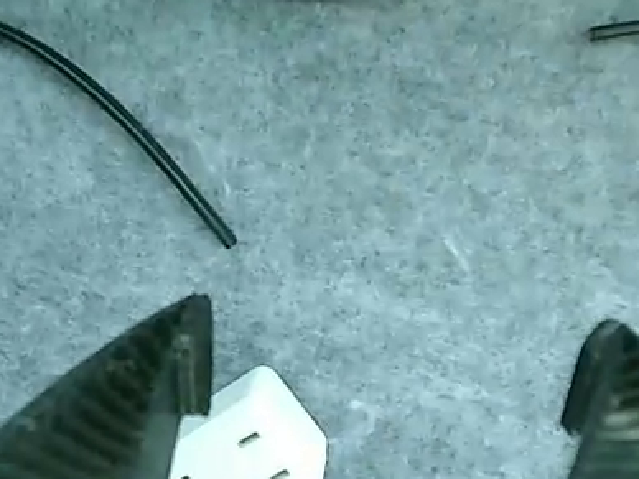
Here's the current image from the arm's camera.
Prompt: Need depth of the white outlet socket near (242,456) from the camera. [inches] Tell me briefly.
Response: Looks like 7.2 inches.

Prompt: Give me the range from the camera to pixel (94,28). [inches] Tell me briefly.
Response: I'd say 7.2 inches.

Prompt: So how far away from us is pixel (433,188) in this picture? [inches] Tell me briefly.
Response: 7.5 inches.

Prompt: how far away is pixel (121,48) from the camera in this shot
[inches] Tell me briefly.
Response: 7.3 inches or so.

